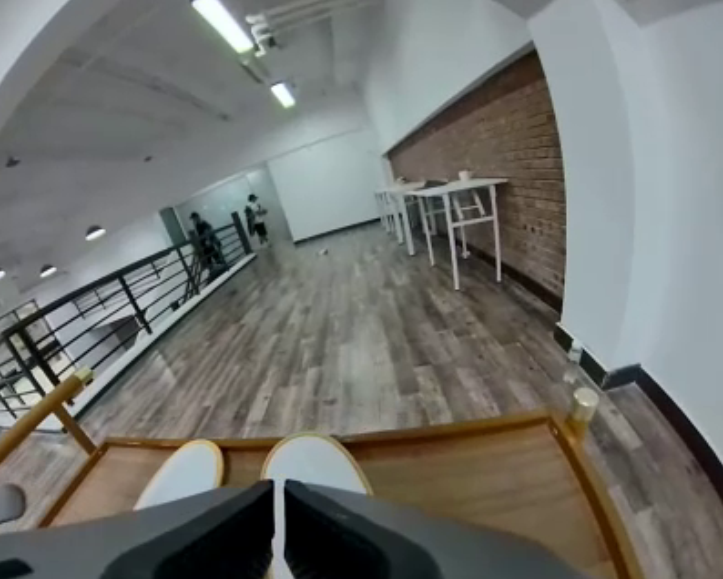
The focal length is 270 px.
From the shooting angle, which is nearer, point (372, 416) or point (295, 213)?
point (372, 416)

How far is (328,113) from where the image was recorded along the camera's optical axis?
16.895ft

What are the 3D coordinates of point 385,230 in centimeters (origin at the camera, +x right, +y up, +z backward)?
(44.4, 107.4, -526.0)

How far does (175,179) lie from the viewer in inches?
183.71

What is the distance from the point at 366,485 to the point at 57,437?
280.0 centimetres

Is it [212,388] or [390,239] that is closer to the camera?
[212,388]

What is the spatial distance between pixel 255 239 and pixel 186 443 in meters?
5.629

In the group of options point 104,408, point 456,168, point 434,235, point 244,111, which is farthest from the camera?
point 244,111

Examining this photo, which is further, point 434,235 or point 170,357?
point 434,235

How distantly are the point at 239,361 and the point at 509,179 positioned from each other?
2.336 m

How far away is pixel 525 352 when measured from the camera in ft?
4.551

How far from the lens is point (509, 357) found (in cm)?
137.0

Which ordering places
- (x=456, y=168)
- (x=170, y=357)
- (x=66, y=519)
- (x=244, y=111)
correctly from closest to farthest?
1. (x=66, y=519)
2. (x=170, y=357)
3. (x=456, y=168)
4. (x=244, y=111)

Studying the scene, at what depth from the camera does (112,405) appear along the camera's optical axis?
59.72 inches

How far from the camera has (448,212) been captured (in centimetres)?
203.6

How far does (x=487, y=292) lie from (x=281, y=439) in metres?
2.097

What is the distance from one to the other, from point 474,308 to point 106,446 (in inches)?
79.04

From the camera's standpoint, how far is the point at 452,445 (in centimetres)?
25.3

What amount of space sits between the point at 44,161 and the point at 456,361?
5.956 metres

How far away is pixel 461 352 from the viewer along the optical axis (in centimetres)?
149.0

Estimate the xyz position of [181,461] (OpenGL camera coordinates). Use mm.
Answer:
(-209, -205, -241)

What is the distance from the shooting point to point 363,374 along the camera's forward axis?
146.1 cm

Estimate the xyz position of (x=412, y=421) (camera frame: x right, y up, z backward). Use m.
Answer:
(0.234, -0.531, -1.092)
